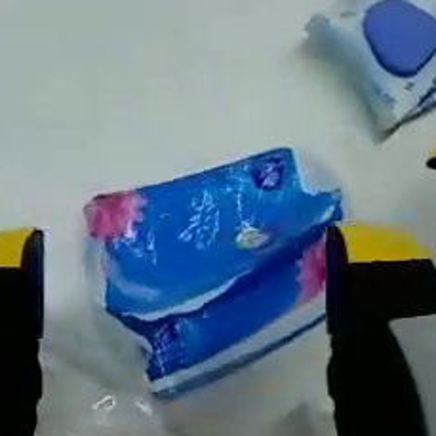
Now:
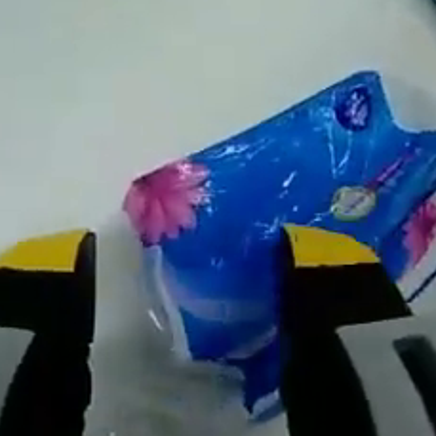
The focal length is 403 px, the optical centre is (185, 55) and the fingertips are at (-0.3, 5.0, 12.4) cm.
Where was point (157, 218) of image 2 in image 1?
[106, 223]
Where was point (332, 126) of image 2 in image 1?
[246, 184]
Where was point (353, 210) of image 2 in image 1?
[252, 244]
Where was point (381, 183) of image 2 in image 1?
[279, 228]
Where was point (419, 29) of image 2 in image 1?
[343, 120]
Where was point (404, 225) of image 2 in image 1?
[298, 263]
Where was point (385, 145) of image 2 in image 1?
[289, 203]
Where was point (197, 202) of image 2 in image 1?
[138, 221]
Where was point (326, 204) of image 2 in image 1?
[232, 237]
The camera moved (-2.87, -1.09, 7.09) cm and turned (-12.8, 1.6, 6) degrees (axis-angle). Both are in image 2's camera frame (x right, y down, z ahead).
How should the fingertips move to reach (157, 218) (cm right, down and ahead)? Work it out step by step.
In image 1: (106, 223)
Lens distortion: too large to triangulate
Depth by eye: about 13.0 cm
Right of the camera: about -0.9 cm
Down from the camera: about 5.6 cm
From the fingertips = (right, down, depth) - fingertips = (-0.9, 5.6, 13.0) - (-0.3, 5.0, 12.4) = (-0.6, 0.6, 0.6) cm
If I closed now, would that point be between the fingertips? maybe
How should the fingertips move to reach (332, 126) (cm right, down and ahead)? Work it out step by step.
In image 1: (246, 184)
Lens distortion: significant, but it mostly cancels in the depth
With the camera's turn undone = (246, 184) rotated by (12.8, -1.6, -6) degrees = (240, 84)
Disparity in x = 240 - 332 = -92 px
Pixels from centre = 240 - 185 = 55 px
Depth = (focal length * move right - pixels from centre * move ahead) / disparity = (403 * (-2.87) - 55 * 7.09) / (-92) = (-1156.61 - 389.95) / (-92) = -1546.56 / (-92) = 16.8 cm
Right of the camera: about 6.5 cm
Down from the camera: about 3.1 cm
From the fingertips = (right, down, depth) - fingertips = (6.5, 3.1, 16.8) - (-0.3, 5.0, 12.4) = (6.8, -1.9, 4.4) cm
If I closed now, would that point be between the fingertips? no
